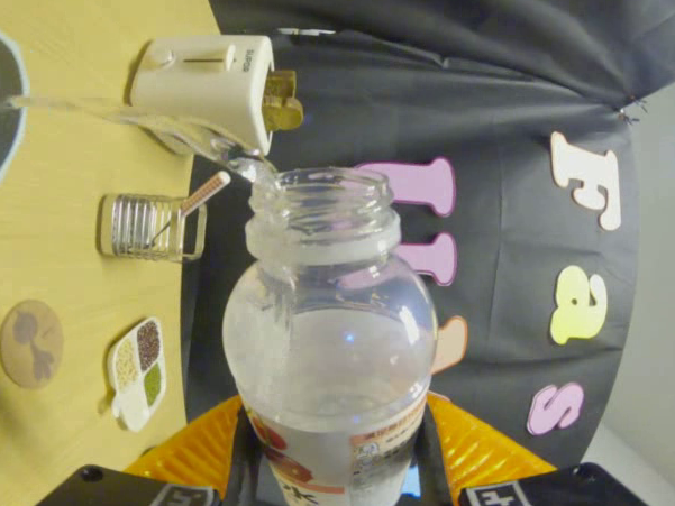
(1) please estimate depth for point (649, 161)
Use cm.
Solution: 98.9
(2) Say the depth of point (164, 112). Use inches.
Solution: 15.2
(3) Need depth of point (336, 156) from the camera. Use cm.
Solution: 84.3
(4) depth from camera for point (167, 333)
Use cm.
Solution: 55.6
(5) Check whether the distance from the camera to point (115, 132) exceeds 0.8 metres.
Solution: No.
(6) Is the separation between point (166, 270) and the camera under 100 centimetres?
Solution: Yes.
